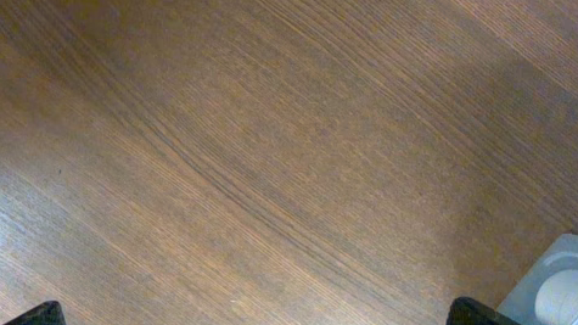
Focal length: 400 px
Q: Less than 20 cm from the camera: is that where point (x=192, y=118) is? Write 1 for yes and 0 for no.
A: 0
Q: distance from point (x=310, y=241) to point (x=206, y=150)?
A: 13.2 cm.
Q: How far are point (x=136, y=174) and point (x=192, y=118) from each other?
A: 7.6 cm.
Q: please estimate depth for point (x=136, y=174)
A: 36.9 cm.
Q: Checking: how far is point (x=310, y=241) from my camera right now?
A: 37.7 cm.
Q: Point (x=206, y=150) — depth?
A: 37.0 cm.
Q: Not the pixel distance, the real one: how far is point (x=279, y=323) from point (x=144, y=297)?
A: 13.5 cm.
